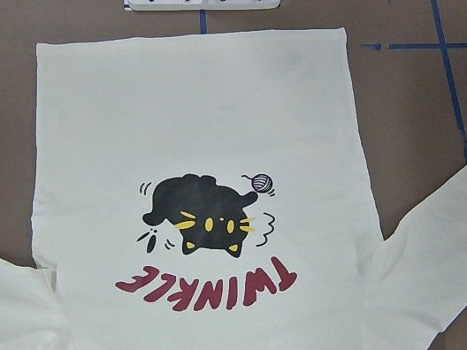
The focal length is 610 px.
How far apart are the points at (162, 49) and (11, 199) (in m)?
0.335
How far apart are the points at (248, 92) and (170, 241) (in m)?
0.276
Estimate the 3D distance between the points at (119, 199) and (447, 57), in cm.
58.3
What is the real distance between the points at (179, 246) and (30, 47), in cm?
42.0
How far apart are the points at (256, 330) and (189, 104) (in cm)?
36.8
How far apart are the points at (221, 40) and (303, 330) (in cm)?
49.4
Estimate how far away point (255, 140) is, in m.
0.924
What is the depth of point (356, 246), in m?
0.866
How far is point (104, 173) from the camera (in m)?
0.887
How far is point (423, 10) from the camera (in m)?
1.060
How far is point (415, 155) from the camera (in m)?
0.930
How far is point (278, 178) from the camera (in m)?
0.904
